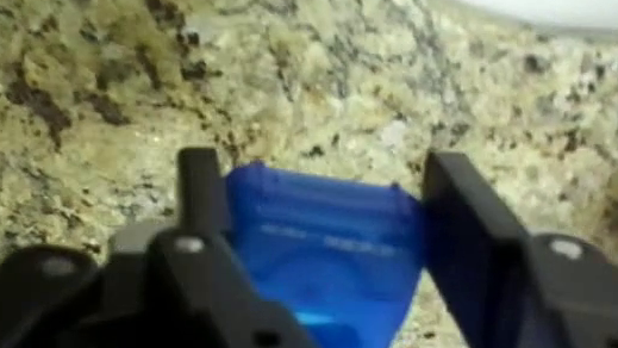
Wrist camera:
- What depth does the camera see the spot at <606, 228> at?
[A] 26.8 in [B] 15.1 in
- B
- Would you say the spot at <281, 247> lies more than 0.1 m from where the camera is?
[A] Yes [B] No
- A
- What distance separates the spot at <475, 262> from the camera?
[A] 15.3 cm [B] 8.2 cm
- A
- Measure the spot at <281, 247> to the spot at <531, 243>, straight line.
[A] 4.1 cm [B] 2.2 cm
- A
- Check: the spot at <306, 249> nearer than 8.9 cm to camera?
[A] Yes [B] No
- B
